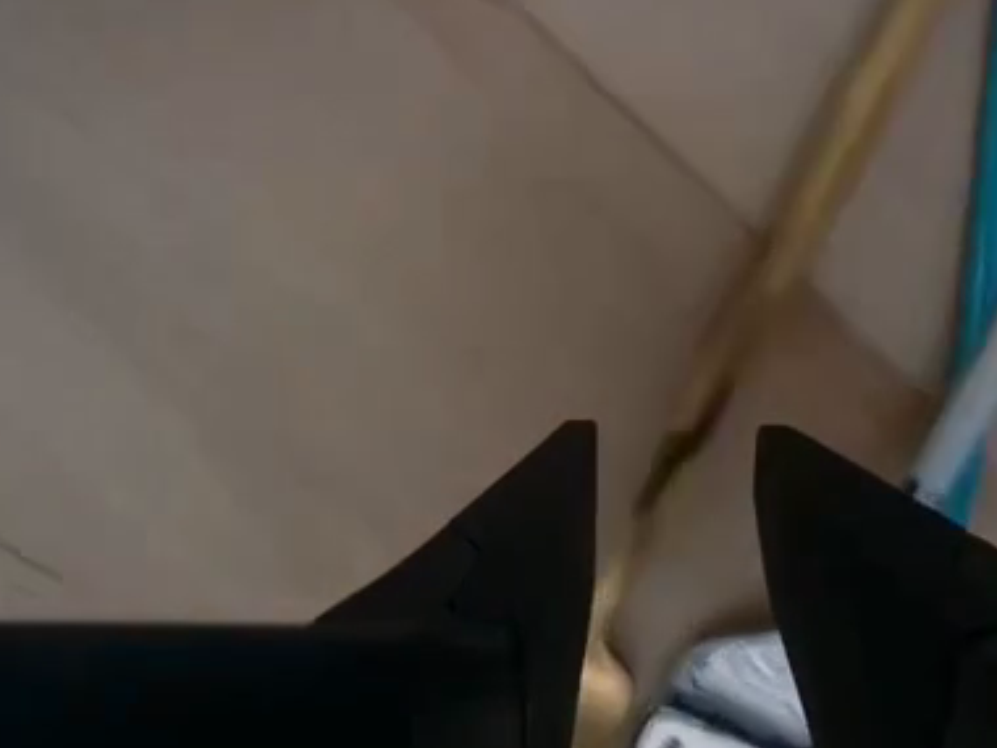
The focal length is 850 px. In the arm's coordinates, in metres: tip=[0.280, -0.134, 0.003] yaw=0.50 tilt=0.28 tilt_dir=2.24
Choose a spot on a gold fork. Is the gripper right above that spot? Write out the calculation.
Gold fork: at (822, 211)
Spot straight below the gripper: (689, 449)
Error right in the picture: about 0.019 m
Error up in the picture: about 0.034 m
Picture right, in the arm's axes = (cos(yaw), sin(yaw)) = (cos(0.50), sin(0.50)) = (0.878, 0.479)
Picture up, in the arm's axes = (-sin(yaw), cos(yaw)) = (-0.479, 0.878)
Move = error right * picture right + error up * picture up = 0.019 * (0.878, 0.479) + 0.034 * (-0.479, 0.878) = (0.000, 0.039) m
New position = tip + move = (0.280, -0.134) + (0.000, 0.039) = (0.280, -0.095) m
Distance to move = sqrt(0.000^2 + 0.039^2) = 0.039 m
Lined up (within 0.02 m)? 0.039 >= 0.02, so no
